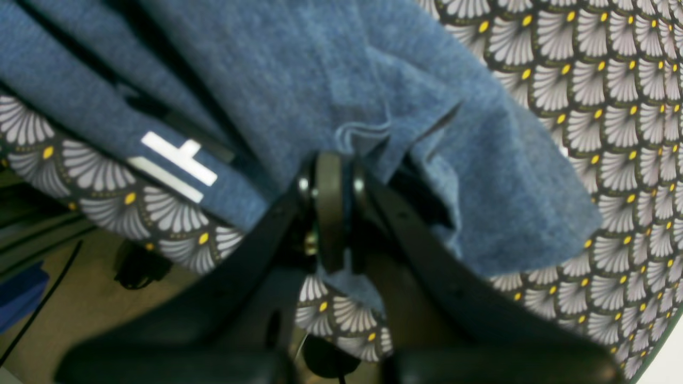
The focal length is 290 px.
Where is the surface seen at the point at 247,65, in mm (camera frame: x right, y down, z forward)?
(-37, -49, 113)

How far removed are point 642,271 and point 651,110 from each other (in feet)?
0.386

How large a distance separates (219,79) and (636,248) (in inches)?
11.41

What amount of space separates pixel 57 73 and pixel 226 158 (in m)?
0.074

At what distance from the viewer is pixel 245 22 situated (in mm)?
110

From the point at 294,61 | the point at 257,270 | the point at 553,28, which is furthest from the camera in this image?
the point at 553,28

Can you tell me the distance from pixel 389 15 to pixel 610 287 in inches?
9.53

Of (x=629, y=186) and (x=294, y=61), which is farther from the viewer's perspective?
(x=629, y=186)

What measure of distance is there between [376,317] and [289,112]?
13.3 centimetres

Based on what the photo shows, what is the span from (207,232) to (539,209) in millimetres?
160

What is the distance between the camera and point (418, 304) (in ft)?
0.211

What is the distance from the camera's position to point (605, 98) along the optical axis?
7.10 inches

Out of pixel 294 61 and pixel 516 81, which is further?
pixel 516 81

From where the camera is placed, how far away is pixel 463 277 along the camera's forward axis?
0.062 meters

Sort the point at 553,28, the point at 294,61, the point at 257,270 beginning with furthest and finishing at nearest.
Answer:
the point at 553,28 → the point at 294,61 → the point at 257,270

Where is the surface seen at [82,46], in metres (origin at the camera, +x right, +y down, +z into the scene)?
(-0.108, -0.061, 0.119)

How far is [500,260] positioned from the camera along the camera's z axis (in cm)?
14.5

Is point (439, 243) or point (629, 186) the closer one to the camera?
point (439, 243)

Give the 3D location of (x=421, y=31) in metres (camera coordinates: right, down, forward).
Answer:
(0.034, -0.070, 0.126)

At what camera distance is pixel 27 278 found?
10.62 inches

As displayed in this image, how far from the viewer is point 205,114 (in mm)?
130

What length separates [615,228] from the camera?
0.201 m

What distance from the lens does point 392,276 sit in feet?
0.258
